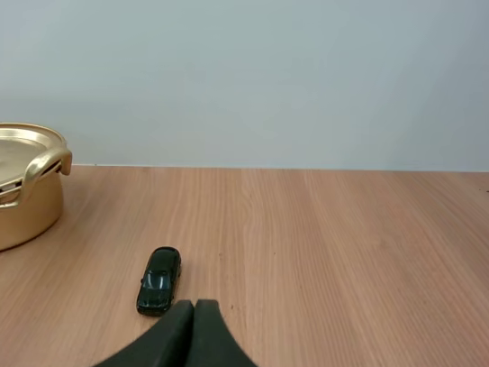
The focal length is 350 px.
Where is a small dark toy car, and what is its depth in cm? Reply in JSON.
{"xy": [158, 284], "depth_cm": 27.7}
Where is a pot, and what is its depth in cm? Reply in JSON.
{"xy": [4, 167], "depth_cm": 31.1}
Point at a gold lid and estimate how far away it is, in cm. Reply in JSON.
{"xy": [13, 144], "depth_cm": 35.1}
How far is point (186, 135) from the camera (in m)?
0.458
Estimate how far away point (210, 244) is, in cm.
34.4
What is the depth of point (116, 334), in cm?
25.7
